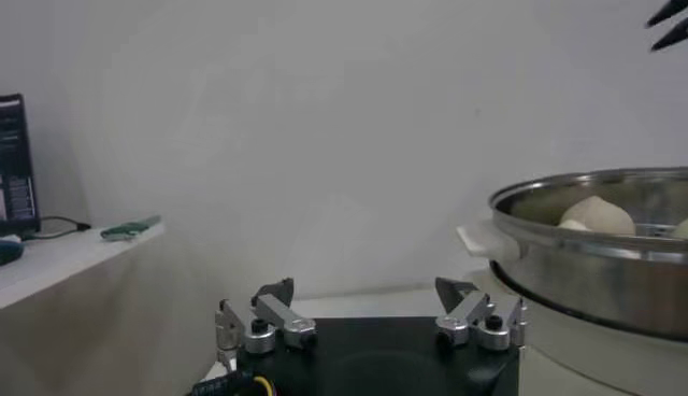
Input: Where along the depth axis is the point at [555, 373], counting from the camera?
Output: about 30.9 cm
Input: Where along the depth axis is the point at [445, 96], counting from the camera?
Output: about 62.6 cm
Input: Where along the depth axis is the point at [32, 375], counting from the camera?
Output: about 80.9 cm
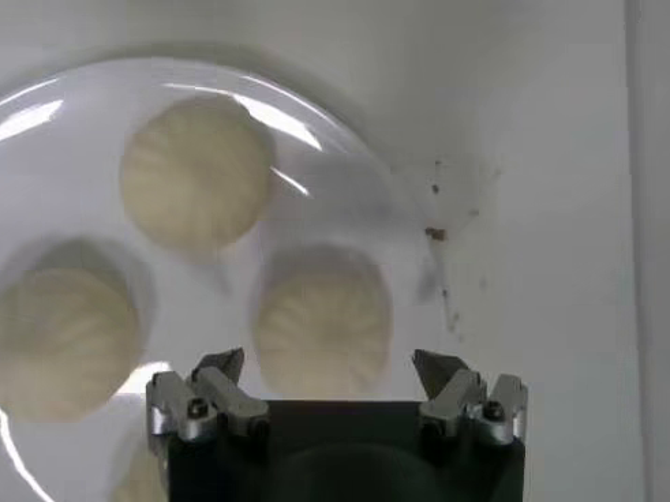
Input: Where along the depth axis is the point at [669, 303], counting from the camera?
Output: about 31.5 cm
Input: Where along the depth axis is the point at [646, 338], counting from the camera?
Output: about 31.2 cm
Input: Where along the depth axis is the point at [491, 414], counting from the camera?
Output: about 15.4 cm
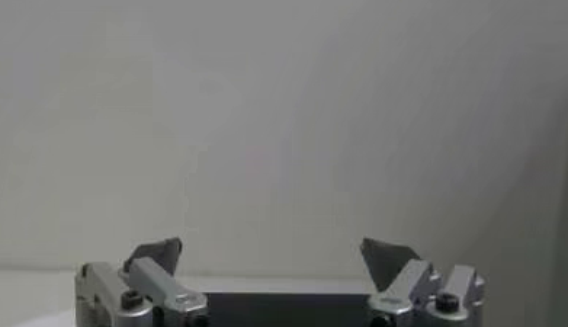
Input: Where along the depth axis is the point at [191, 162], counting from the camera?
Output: about 61.5 cm
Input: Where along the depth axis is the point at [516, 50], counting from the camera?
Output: about 63.2 cm
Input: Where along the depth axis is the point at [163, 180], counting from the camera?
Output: about 61.5 cm
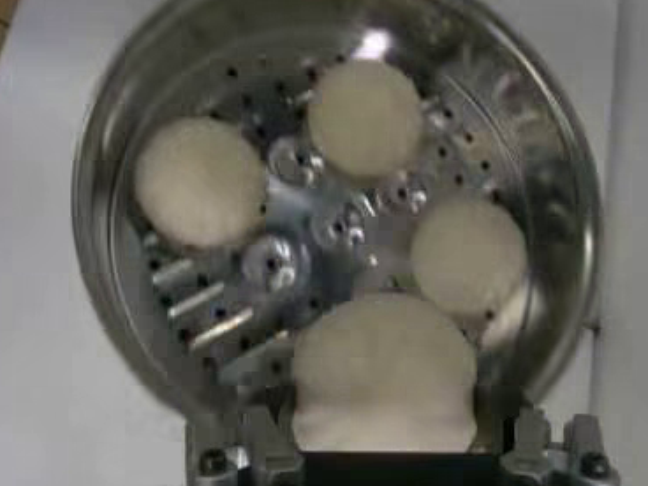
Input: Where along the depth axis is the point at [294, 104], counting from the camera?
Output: about 39.3 cm
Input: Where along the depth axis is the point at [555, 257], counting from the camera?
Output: about 34.0 cm
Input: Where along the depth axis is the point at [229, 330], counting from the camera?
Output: about 35.4 cm
